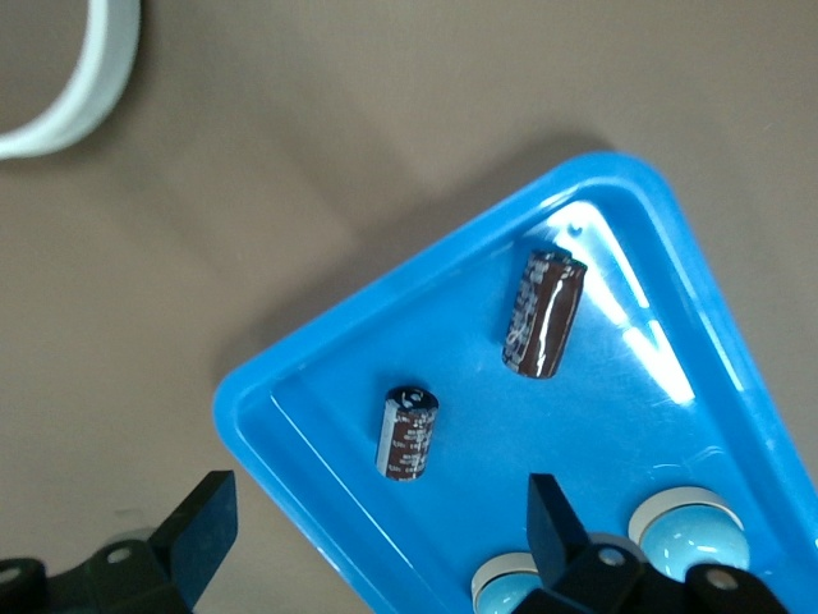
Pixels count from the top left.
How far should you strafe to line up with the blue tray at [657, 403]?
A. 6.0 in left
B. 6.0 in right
B
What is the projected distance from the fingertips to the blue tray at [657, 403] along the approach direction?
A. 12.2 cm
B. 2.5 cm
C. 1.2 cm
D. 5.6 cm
A
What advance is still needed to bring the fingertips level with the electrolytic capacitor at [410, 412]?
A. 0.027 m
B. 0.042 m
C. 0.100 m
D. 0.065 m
C
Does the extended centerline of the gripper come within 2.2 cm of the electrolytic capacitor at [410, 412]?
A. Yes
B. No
A
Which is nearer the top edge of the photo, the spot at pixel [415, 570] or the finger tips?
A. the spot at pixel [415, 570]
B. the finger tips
B
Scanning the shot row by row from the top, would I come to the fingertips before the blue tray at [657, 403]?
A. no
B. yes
A
